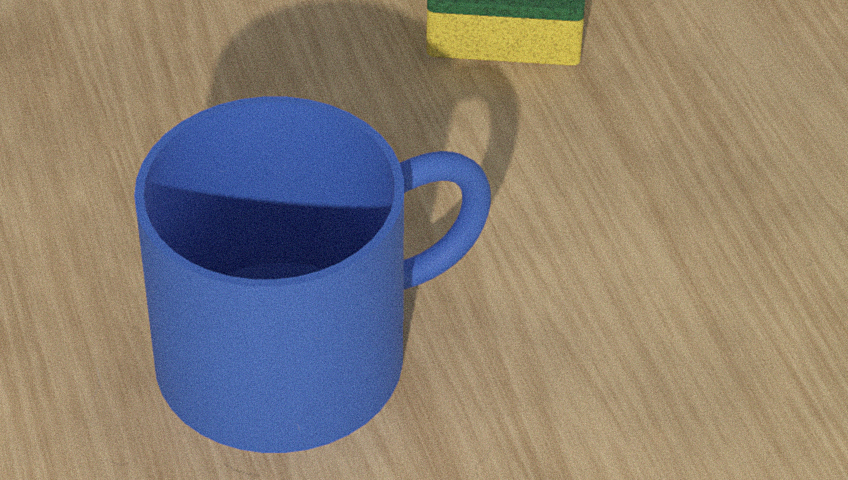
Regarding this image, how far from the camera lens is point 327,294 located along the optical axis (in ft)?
2.250

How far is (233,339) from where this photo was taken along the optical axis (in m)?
0.696

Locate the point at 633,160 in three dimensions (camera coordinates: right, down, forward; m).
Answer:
(0.079, -0.030, 0.834)

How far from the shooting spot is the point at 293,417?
2.373ft

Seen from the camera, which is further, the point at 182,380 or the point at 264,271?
the point at 264,271

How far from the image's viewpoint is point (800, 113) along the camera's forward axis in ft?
2.800

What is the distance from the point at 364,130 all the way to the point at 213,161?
0.056 metres

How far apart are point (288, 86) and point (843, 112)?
21.5 centimetres

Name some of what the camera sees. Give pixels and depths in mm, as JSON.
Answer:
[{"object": "mug", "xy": [281, 223], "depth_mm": 775}]

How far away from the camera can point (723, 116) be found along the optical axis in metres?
0.852

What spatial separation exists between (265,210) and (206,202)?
0.024m

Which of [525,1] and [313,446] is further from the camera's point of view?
[525,1]

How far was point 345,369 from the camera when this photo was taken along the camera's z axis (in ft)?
2.350

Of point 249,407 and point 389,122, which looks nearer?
point 249,407

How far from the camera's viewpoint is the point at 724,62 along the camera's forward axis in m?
0.873

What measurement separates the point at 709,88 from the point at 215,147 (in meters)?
0.220

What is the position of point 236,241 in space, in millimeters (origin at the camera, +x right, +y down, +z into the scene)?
(-66, 1, 777)

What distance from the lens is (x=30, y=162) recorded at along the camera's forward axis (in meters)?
0.830
